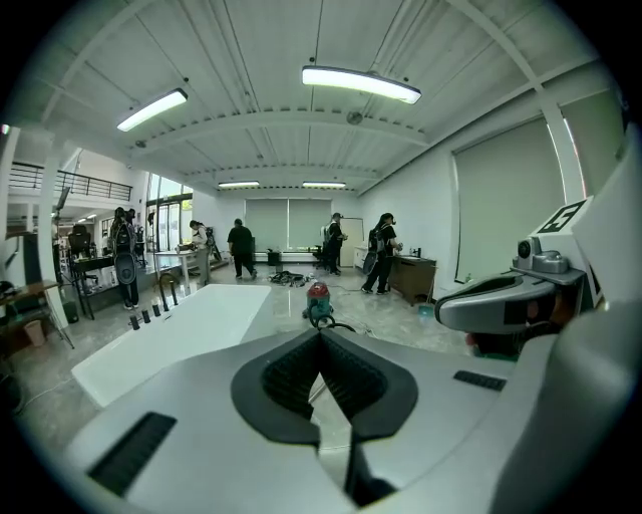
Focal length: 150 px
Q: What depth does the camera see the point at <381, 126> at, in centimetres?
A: approximately 189.5 cm
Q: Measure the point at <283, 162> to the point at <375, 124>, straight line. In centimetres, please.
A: approximately 246.5 cm
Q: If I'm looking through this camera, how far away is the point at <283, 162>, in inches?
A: approximately 137.5 in
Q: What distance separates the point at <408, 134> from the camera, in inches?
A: approximately 77.0 in
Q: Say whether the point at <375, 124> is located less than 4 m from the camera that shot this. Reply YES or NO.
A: YES
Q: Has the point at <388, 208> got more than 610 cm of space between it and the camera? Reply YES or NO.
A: NO
